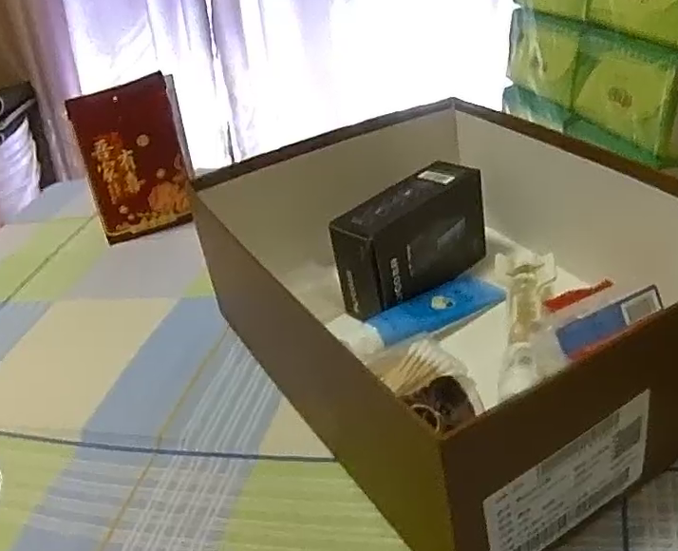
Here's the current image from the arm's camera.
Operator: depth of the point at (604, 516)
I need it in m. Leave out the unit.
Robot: 0.333
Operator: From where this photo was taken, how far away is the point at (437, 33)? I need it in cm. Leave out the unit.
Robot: 145.9
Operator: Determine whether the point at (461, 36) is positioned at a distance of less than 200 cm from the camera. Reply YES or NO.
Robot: YES
